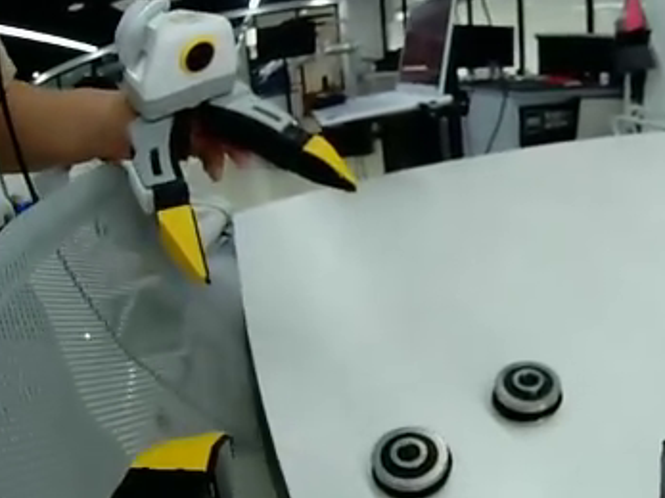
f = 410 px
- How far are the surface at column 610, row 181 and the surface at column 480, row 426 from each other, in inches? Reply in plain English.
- approx 21 inches
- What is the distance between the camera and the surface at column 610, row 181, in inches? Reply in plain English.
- 21 inches, roughly.
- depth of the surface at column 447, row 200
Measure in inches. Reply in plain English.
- 21 inches or so.
